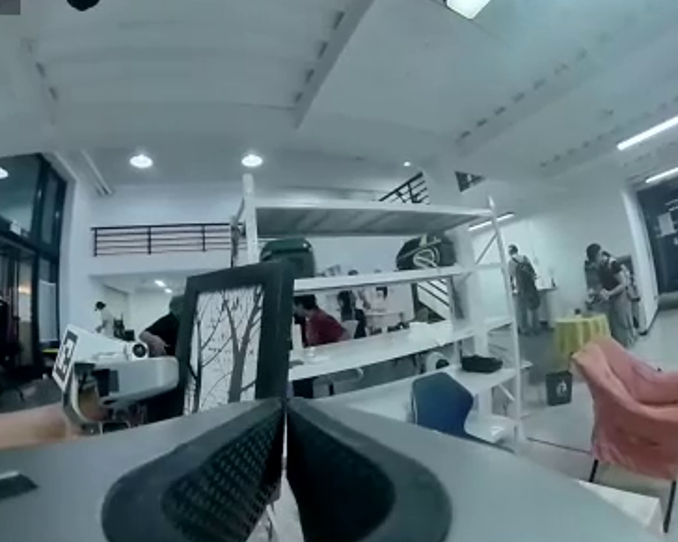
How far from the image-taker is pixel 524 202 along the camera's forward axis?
533.8 centimetres

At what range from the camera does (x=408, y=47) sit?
166.4 cm

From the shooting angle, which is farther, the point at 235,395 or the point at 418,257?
the point at 418,257

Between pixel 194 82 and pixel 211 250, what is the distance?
6.171 m

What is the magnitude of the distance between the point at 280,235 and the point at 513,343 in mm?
2049

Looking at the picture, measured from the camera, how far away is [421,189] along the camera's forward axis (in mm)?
6667

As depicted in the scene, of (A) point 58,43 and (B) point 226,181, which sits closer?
(A) point 58,43

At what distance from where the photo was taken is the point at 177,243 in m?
6.777

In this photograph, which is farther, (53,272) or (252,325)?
(53,272)

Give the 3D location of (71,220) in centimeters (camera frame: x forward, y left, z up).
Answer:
(463.8, 609.7, 115.9)

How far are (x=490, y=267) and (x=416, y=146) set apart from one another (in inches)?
56.92

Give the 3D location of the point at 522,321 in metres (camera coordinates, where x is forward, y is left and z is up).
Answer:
(5.011, -3.494, -0.946)

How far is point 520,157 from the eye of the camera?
364.1 cm

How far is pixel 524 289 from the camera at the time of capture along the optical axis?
4.930 metres

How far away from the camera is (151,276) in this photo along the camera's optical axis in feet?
21.571

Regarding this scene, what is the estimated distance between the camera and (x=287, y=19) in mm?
1284

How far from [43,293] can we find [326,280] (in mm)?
6373

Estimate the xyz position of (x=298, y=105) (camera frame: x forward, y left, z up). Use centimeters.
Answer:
(203.5, 28.4, 133.2)

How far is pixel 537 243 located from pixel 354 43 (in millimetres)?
5475

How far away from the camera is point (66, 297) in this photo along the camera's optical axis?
4407mm

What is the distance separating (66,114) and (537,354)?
6.307 m

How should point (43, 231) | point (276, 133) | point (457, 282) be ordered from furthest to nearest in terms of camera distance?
1. point (43, 231)
2. point (457, 282)
3. point (276, 133)

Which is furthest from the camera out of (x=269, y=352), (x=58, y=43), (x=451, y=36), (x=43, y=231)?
(x=43, y=231)
